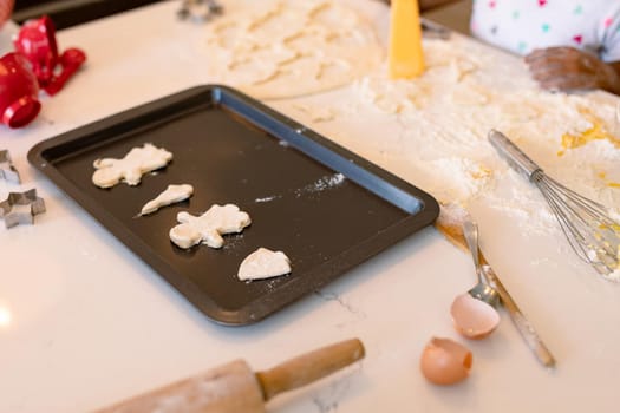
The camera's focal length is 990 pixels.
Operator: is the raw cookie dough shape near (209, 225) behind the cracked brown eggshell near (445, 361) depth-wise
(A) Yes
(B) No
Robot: (A) Yes
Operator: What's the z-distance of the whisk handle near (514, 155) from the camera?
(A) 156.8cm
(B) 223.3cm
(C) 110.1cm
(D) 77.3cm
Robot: (C) 110.1cm
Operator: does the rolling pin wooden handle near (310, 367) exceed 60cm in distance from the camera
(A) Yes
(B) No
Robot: (A) Yes
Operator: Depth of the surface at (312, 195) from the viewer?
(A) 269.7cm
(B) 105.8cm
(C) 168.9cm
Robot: (B) 105.8cm
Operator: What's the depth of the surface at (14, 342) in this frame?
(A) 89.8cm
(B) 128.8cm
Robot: (A) 89.8cm
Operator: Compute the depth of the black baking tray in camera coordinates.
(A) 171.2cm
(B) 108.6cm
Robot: (B) 108.6cm
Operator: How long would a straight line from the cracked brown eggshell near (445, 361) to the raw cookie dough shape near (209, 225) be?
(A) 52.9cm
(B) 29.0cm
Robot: (B) 29.0cm
